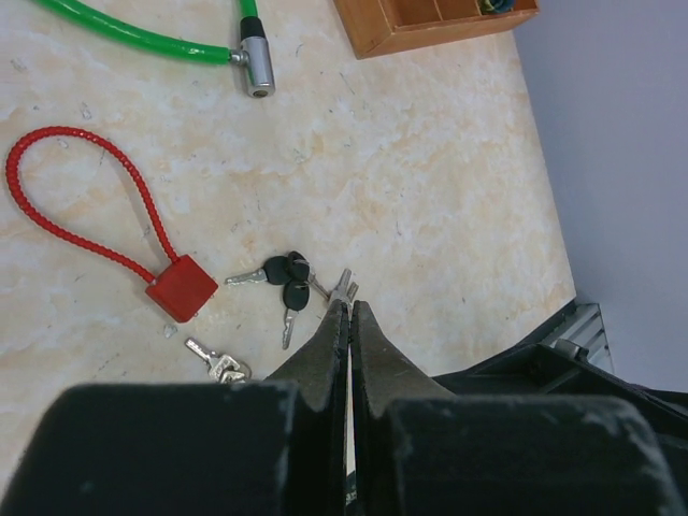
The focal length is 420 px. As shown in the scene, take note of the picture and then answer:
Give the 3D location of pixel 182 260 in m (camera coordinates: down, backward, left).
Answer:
(0.001, -0.266, 0.106)

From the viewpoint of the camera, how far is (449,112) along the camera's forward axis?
498 millimetres

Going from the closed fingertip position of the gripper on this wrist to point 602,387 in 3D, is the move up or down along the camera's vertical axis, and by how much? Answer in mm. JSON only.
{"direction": "down", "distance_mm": 35}

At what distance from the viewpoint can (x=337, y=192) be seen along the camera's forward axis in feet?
1.23

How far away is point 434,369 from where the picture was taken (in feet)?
1.41

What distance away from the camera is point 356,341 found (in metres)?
0.10

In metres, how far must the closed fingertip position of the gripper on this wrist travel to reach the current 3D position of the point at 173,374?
0.18

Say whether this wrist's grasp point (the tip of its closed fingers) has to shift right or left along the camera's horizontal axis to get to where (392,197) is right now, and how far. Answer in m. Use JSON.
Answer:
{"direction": "right", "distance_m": 0.042}

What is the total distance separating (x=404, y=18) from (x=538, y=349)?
38.8 centimetres

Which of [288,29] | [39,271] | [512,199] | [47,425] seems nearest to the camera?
[47,425]

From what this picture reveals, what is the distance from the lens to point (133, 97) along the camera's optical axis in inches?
10.84

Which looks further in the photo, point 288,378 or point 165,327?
point 165,327

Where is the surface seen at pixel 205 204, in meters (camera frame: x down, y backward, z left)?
(-0.038, -0.298, 0.102)

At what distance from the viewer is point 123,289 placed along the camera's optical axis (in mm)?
259

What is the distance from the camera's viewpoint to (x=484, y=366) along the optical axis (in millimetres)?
182

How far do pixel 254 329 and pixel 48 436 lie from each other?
28.5cm

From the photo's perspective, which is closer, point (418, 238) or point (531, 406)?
point (531, 406)

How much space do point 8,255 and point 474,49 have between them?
21.69 inches

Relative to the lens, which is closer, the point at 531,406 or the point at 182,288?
the point at 531,406

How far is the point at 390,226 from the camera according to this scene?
0.41 meters

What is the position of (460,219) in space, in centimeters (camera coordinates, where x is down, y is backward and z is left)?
(-4.5, -48.7, -12.9)

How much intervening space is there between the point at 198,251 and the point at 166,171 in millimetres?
58

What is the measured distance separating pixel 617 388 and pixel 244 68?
318 mm

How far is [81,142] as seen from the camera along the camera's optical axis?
0.830 feet

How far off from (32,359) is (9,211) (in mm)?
82

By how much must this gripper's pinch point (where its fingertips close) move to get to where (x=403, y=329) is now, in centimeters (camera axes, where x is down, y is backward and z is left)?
(4.9, -25.8, -5.1)

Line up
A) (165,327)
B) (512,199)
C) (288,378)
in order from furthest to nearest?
(512,199), (165,327), (288,378)
